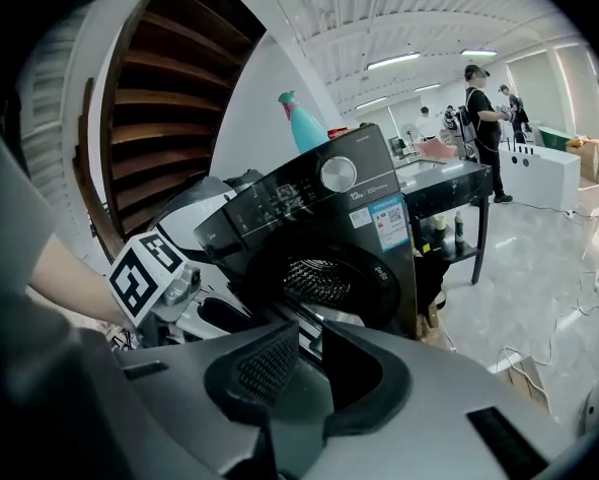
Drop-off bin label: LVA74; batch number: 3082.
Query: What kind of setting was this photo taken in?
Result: A bright indoor workspace
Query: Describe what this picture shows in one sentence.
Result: A wide-angle view past a gripper's dark jaws shows a tilted dark front-loading washing machine with a teal bottle behind it, brown slats on the left, and people standing in a bright room on the right.
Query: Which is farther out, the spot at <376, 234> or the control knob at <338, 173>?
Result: the spot at <376, 234>
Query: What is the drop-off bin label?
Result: The drop-off bin label is LVA74.
